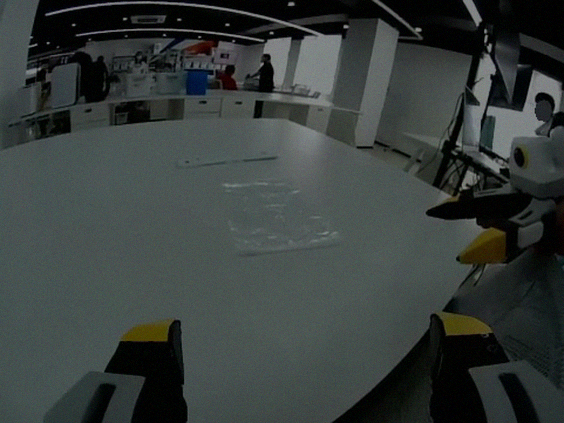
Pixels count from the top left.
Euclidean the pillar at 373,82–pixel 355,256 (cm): 423.2
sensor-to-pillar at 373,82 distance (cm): 364.0
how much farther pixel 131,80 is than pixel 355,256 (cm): 140.1
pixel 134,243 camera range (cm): 31.1
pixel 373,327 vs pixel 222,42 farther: pixel 222,42
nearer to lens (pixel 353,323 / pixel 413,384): pixel 413,384
